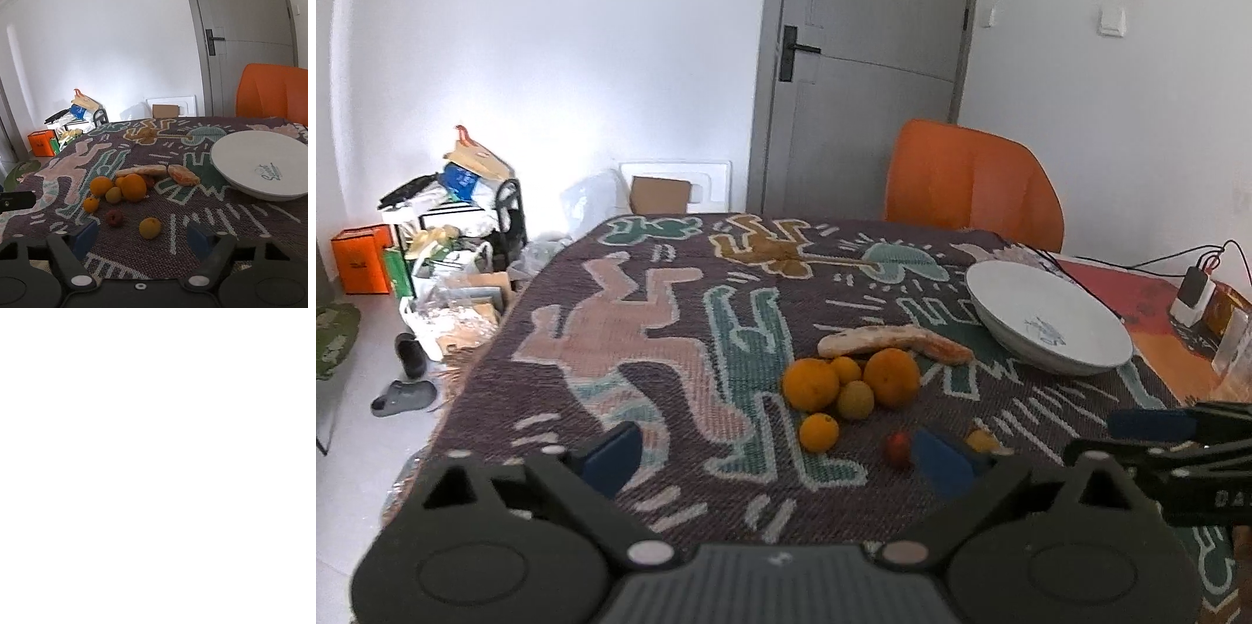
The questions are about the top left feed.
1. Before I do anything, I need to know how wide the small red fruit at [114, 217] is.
0.026 meters or so.
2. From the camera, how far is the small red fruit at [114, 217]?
The camera is 0.271 meters from the small red fruit at [114, 217].
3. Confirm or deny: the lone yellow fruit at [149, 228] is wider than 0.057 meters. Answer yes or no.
No.
